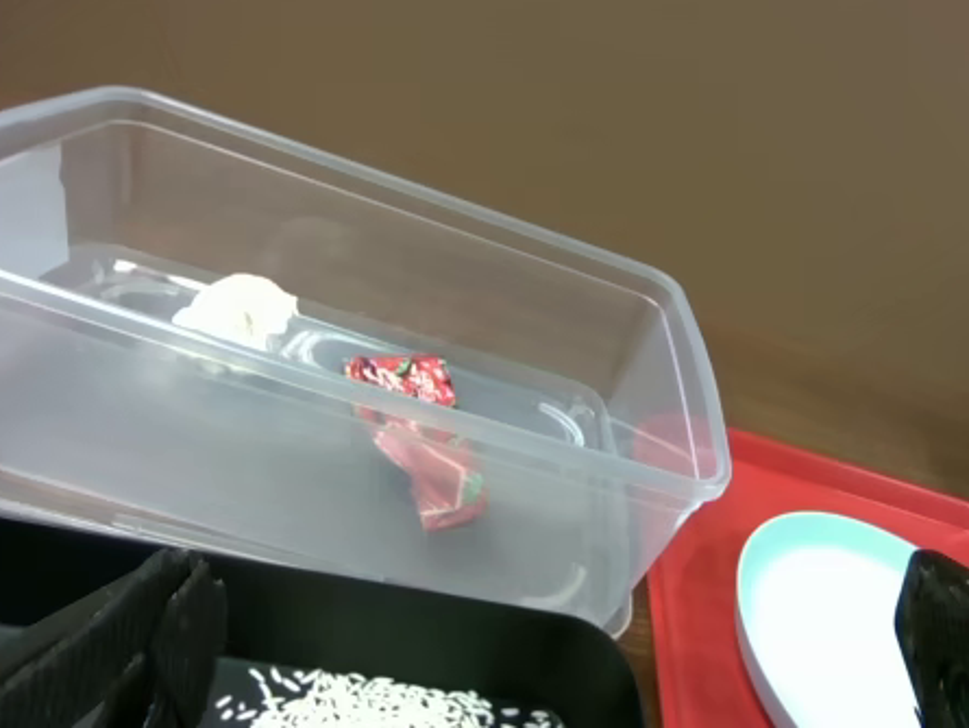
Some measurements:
fingertip approach offset of the red wrapper at <445, 480> (mm) ... 131
the light blue plate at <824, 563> distance from fingertips (mm) ... 333
the red tray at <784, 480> axial distance ahead of gripper (mm) ... 295
